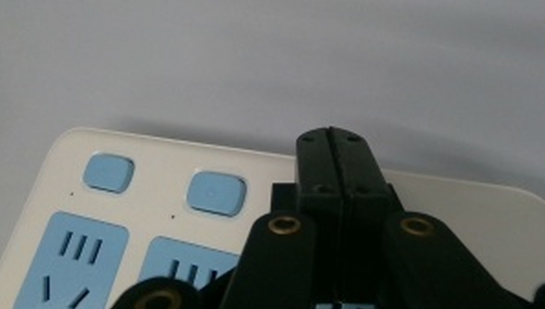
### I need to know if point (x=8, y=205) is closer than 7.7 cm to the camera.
no

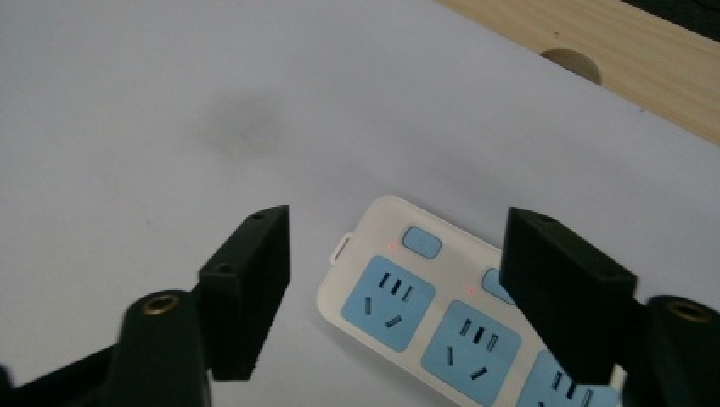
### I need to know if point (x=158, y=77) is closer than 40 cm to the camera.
yes

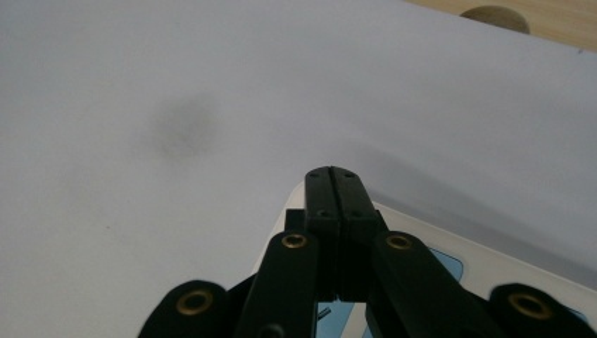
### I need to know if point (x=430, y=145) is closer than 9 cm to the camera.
no

